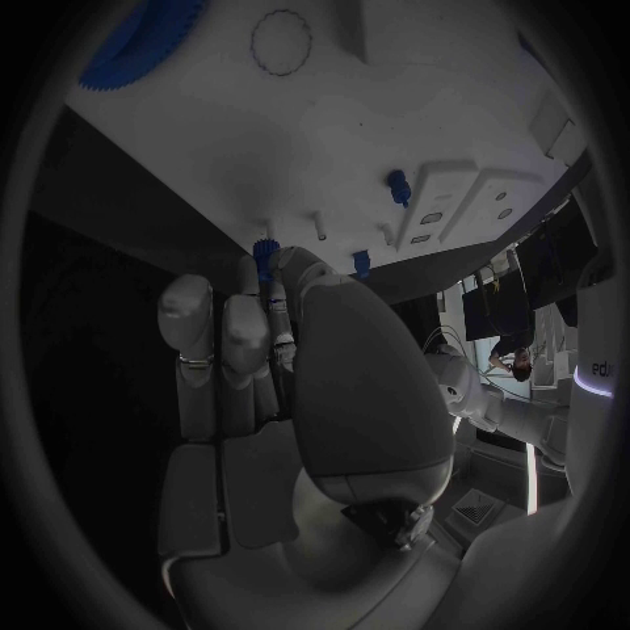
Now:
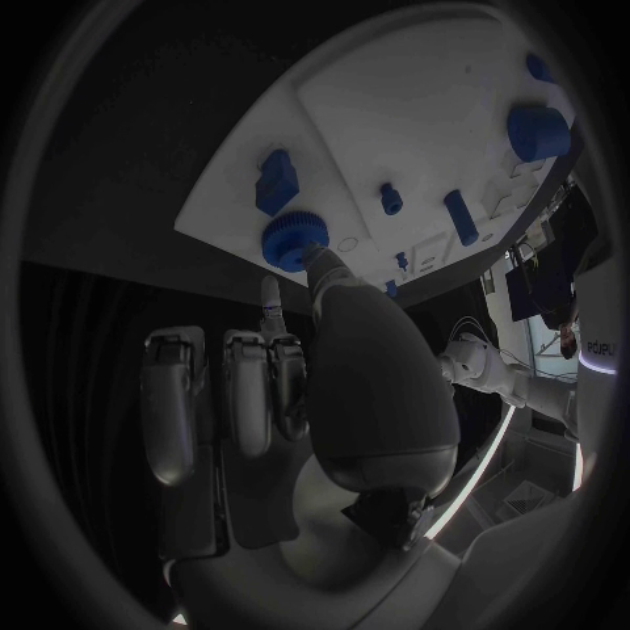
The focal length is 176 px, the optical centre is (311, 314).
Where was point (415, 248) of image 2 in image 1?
[426, 169]
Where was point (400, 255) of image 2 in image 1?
[398, 174]
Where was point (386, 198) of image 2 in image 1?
moved
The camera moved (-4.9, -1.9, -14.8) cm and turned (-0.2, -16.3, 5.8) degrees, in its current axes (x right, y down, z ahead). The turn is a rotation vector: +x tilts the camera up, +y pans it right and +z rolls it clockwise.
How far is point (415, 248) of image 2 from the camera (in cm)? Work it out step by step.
In image 1: (426, 169)
Lens distortion: too large to triangulate
Depth by eye: about 21.7 cm
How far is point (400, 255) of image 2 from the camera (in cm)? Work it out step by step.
In image 1: (398, 174)
Lens distortion: too large to triangulate
Depth by eye: about 22.9 cm
